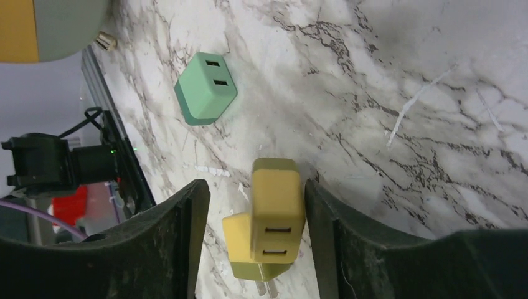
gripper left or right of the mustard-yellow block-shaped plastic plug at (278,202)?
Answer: left
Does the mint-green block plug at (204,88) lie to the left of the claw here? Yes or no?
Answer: yes
